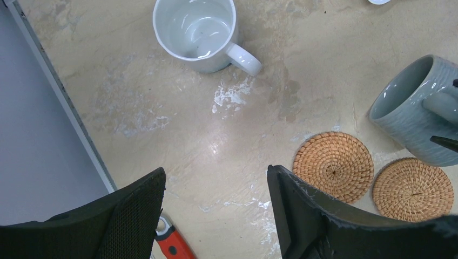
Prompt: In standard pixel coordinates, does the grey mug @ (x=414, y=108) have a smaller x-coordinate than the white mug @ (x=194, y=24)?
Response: No

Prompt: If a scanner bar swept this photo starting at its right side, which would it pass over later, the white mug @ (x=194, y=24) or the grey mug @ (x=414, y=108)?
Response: The white mug

